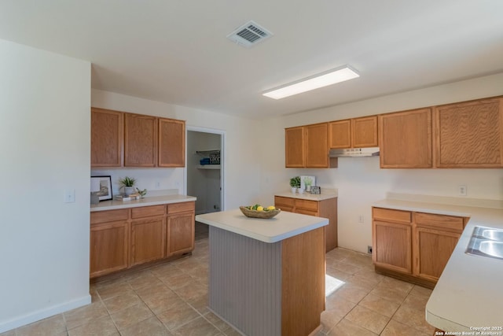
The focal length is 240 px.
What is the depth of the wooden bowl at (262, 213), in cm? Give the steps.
Edge pixels: (239, 208), (280, 211)
True size ≈ 37.3 cm
Apparent size = sqrt((280 - 239)^2 + (211 - 208)^2) = 41 px
Depth = focal length * true size / apparent size = 240 * 37.3 / 41 = 218.3 cm
